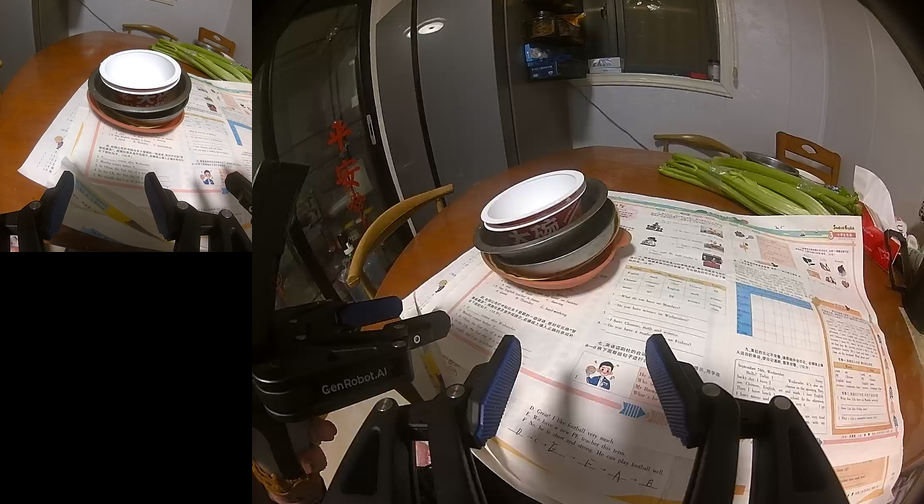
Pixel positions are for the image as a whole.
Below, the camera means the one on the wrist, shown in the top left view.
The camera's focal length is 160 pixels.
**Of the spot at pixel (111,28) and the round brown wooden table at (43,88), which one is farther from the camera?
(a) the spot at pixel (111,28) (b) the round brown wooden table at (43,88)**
a

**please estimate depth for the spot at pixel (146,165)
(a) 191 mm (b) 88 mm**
a

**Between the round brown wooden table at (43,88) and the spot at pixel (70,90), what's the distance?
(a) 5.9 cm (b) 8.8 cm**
a

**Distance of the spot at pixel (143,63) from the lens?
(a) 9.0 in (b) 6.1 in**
a

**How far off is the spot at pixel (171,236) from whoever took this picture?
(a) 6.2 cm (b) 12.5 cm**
a

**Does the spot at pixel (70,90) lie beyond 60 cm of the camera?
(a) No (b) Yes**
a

